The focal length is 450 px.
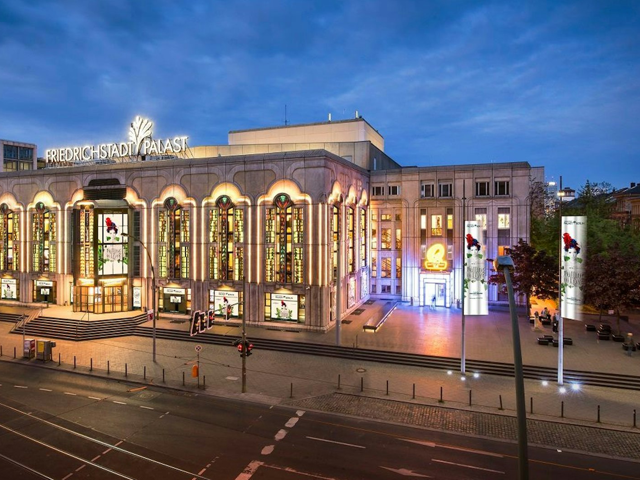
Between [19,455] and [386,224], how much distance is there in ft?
162

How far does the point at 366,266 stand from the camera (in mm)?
60501

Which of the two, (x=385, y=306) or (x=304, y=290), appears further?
(x=385, y=306)

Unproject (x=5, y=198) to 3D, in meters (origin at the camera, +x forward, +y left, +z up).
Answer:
(57.21, 41.48, 5.49)

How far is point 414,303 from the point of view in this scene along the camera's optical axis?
193 ft

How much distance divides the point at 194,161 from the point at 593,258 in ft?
133

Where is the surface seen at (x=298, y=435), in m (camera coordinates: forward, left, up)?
(22.73, 1.12, -9.82)

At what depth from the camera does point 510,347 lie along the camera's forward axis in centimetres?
3842

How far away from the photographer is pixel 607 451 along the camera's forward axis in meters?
21.8

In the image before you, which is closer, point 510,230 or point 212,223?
point 212,223

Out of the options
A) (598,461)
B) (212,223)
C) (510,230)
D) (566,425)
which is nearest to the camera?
(598,461)

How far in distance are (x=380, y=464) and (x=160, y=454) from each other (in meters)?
9.82

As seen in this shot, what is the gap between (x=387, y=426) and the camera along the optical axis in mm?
24254

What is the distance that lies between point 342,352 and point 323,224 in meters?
12.9

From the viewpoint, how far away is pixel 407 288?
5997cm

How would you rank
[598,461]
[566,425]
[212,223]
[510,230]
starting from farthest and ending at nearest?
[510,230], [212,223], [566,425], [598,461]

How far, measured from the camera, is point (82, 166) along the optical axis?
53396 mm

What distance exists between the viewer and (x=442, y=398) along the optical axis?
1108 inches

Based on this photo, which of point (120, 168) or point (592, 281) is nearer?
point (592, 281)

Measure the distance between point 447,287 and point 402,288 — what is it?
5.79m

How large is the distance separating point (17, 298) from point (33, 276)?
16.0 ft

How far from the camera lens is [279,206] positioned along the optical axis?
45.8 meters

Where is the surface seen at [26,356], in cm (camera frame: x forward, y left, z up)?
(3574, 2412, -956)
